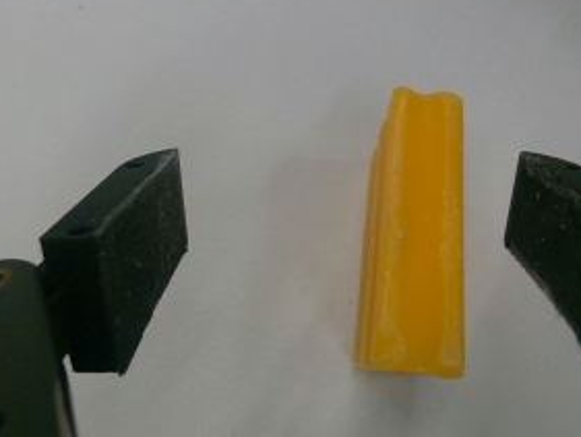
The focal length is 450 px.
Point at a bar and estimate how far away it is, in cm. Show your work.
Location: (414, 232)
Endpoints: (408, 373), (430, 94)
Apparent span = √((430 - 408)² + (373 - 94)²) = 280 px
Real span ≈ 10.9 cm
Depth = focal length · real span / apparent span = 450 · 10.9 / 280 = 17.5 cm
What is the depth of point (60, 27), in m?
0.275
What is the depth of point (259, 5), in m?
0.283
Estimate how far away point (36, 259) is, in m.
0.220
